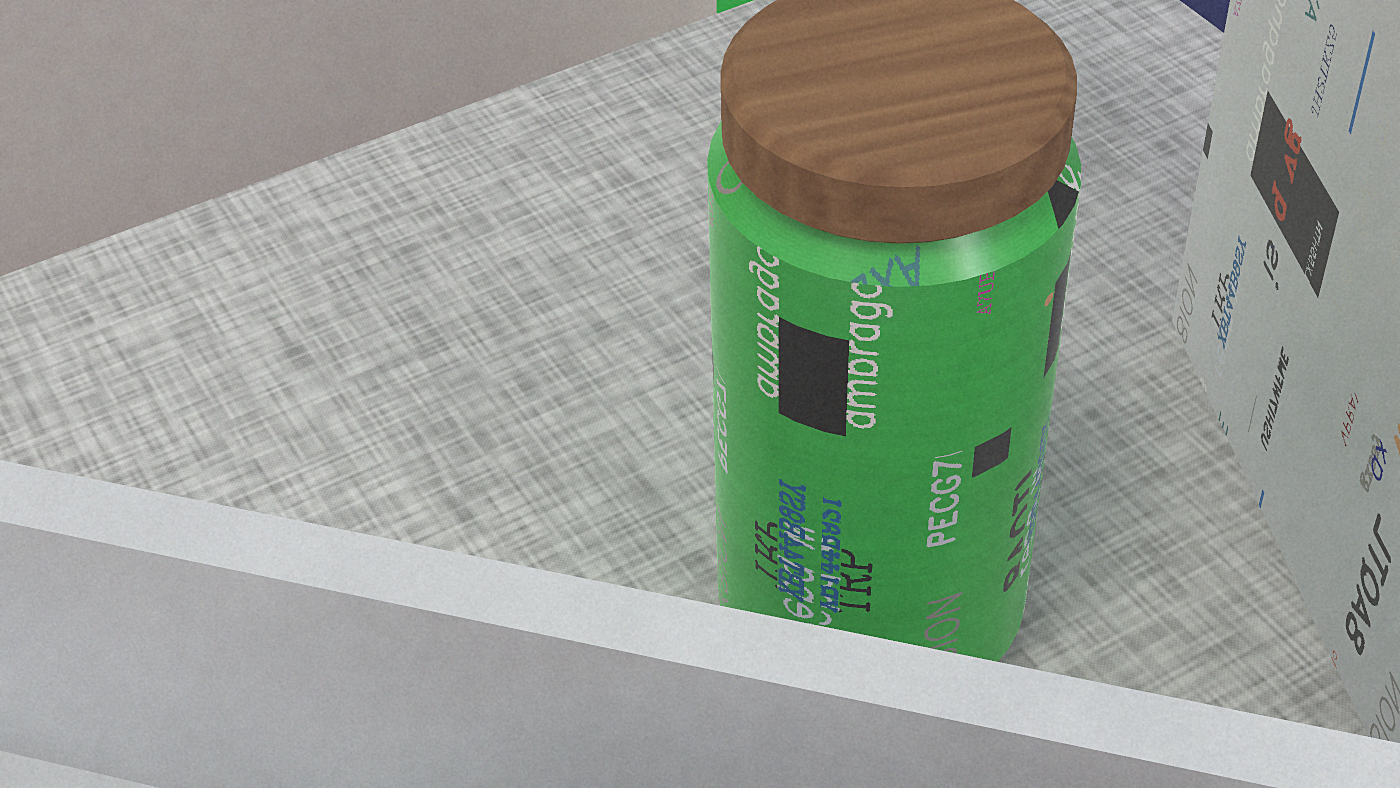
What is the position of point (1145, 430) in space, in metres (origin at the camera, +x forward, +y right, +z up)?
(0.472, 0.098, -0.008)

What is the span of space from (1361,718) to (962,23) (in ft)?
0.533

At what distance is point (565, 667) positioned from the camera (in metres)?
0.343

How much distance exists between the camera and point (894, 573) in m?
0.384

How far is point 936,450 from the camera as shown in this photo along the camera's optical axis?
1.190 ft

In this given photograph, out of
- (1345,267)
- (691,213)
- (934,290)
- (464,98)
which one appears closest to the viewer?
(934,290)

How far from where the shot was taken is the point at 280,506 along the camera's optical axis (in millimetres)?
461

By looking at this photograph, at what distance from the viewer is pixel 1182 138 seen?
1.786 feet

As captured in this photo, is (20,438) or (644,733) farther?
(20,438)

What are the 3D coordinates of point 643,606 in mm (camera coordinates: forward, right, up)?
(342, -9, -34)

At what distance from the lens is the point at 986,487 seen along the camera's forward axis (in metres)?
0.375

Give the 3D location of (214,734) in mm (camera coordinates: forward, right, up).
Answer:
(387, -88, -62)

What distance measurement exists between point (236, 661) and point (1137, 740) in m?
0.153

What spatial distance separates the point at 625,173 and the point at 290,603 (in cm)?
21.4

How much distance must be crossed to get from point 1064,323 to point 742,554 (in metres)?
0.130

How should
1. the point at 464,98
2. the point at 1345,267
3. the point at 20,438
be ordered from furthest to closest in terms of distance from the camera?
the point at 464,98, the point at 20,438, the point at 1345,267

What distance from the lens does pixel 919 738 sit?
1.085 ft

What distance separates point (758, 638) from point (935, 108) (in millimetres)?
88

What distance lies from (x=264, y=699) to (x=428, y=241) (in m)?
0.174

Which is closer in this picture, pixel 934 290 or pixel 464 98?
pixel 934 290

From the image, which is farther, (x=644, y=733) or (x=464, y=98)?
(x=464, y=98)

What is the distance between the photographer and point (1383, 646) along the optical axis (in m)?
0.398

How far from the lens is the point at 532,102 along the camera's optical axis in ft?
1.841
